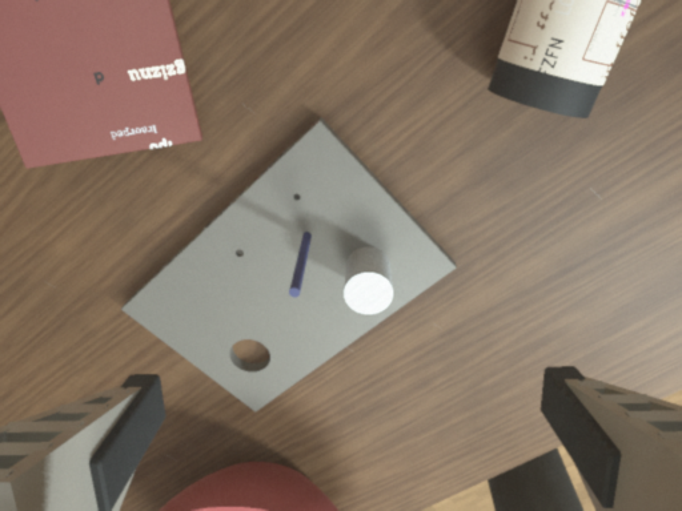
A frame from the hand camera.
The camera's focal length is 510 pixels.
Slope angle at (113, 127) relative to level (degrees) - 14°
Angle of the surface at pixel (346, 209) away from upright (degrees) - 90°
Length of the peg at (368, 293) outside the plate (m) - 0.031 m
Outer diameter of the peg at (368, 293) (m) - 0.027 m
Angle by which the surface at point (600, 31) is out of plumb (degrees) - 78°
